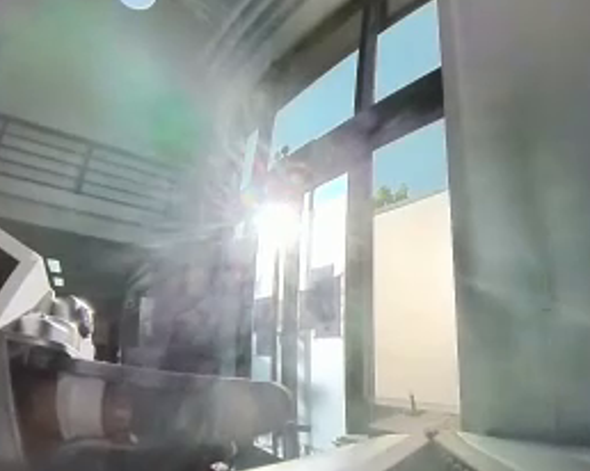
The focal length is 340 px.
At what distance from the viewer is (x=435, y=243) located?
5.932ft

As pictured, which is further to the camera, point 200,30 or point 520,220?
point 200,30

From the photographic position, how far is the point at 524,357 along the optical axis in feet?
3.13

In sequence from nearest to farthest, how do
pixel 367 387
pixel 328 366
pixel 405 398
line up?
1. pixel 405 398
2. pixel 367 387
3. pixel 328 366

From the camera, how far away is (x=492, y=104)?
1311 mm

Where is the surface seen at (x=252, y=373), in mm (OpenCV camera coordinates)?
(-445, 1266, 3246)

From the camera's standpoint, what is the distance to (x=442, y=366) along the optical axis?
157.0cm

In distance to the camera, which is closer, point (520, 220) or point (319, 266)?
point (520, 220)

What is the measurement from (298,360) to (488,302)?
6.062 feet

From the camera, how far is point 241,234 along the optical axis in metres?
4.00

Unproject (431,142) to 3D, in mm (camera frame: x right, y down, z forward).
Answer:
(814, -604, 2037)

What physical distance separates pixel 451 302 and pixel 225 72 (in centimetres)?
495.1

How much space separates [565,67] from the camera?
3.378ft

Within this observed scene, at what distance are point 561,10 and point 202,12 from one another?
15.603 feet

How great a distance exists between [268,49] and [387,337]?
13.528 feet

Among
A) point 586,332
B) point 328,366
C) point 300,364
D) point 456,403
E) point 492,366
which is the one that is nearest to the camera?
point 586,332

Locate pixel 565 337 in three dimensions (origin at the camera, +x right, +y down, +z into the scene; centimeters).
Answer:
(85.1, 33.3, 84.6)

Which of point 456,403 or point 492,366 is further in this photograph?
point 456,403

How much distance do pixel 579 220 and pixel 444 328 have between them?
3.073ft

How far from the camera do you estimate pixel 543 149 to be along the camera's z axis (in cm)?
105.8

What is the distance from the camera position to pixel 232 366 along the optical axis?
3.63m

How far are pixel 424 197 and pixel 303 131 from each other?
1.98m

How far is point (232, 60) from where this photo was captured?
5052 millimetres
